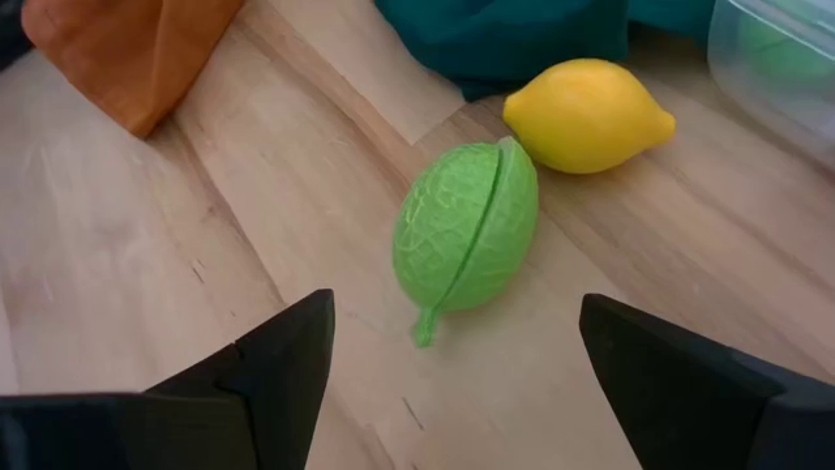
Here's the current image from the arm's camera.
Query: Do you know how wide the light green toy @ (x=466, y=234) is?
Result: 6.3 centimeters.
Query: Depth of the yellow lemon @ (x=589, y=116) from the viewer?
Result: 15.5 centimeters.
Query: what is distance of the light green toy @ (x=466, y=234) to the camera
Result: 14.1 centimeters.
